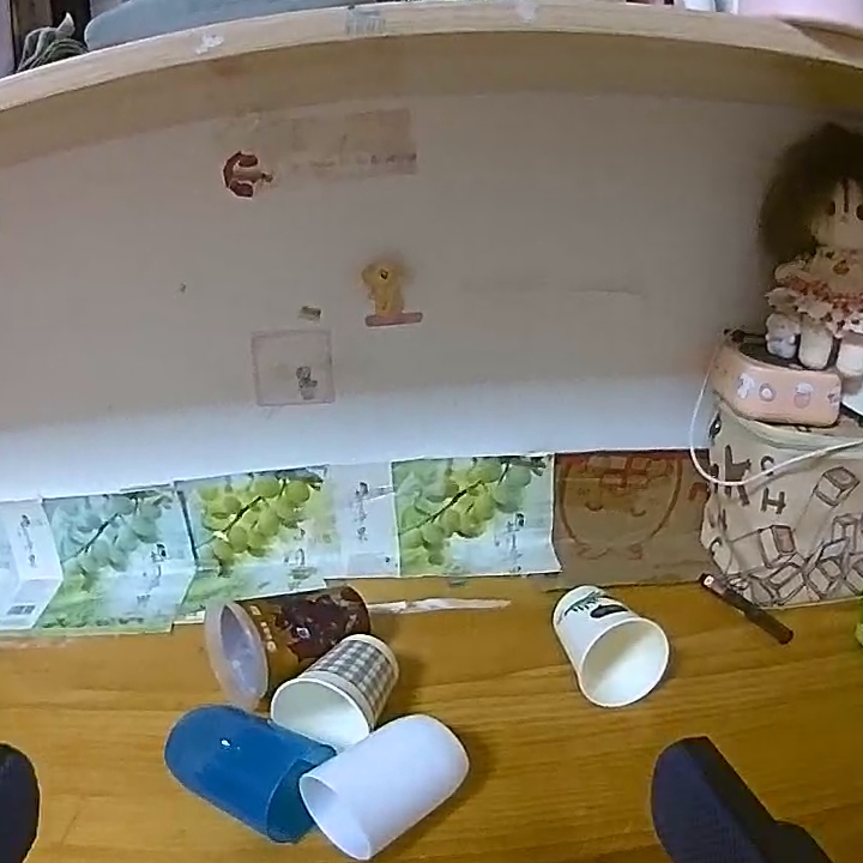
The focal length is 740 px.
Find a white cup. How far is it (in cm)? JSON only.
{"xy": [386, 784], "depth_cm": 41.5}
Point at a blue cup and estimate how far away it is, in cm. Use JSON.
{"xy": [239, 772], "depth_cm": 43.1}
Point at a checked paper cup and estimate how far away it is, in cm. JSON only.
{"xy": [338, 688], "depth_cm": 47.2}
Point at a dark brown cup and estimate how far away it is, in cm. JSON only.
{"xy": [290, 628], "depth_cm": 54.5}
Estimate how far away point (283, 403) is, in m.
0.680
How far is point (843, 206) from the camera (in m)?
0.470
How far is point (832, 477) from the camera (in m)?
0.526
